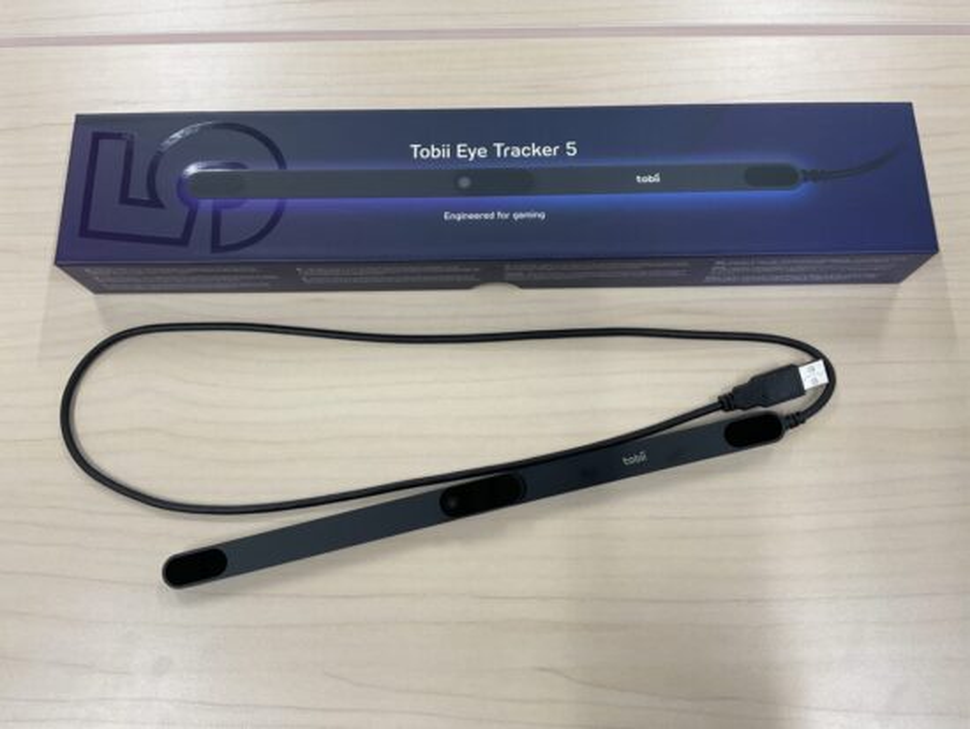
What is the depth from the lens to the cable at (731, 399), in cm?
37.9
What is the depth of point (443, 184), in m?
0.38
